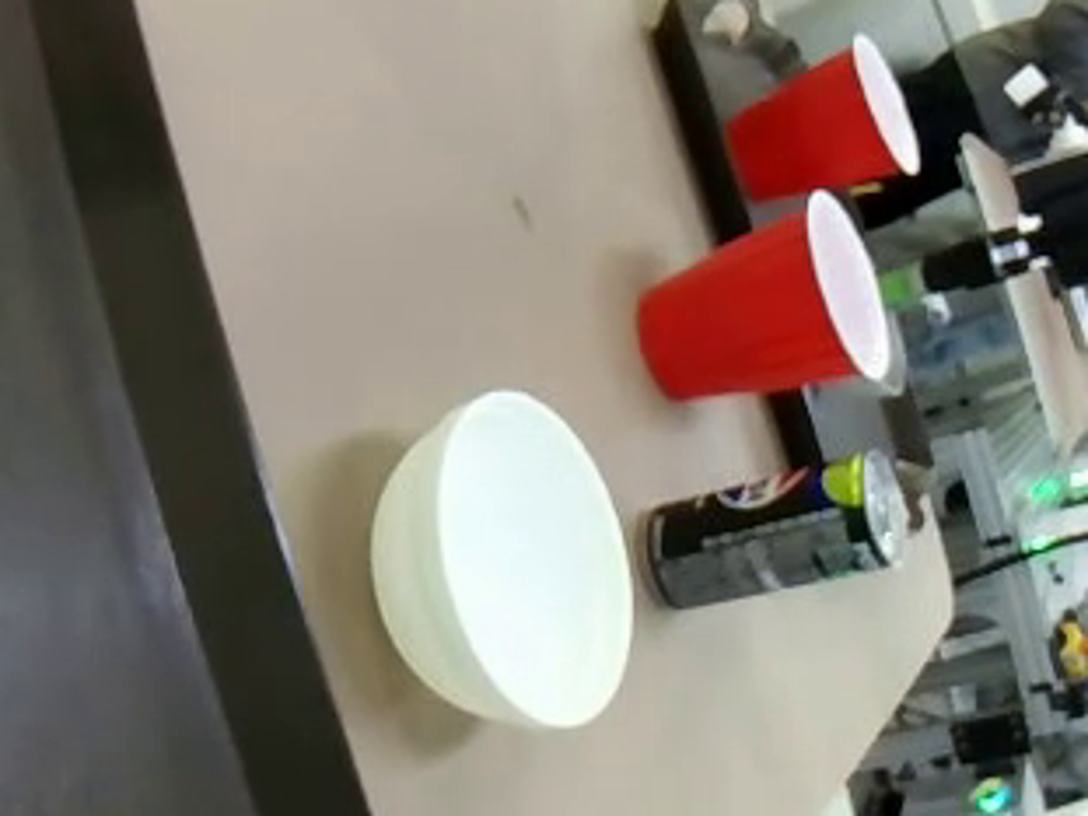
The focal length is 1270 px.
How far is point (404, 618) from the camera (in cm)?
39.2
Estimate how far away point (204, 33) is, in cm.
41.6
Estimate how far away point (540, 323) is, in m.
0.554
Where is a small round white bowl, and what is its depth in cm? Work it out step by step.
Location: (502, 558)
Opposite edges: (502, 393), (502, 719)
Span in the image = 719 − 393 = 326 px
Real span ≈ 10.7 cm
Distance = focal length × real span ÷ span in the image = 1270 × 10.7 ÷ 326 = 41.7 cm
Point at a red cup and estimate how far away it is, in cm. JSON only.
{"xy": [774, 313], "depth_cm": 56.0}
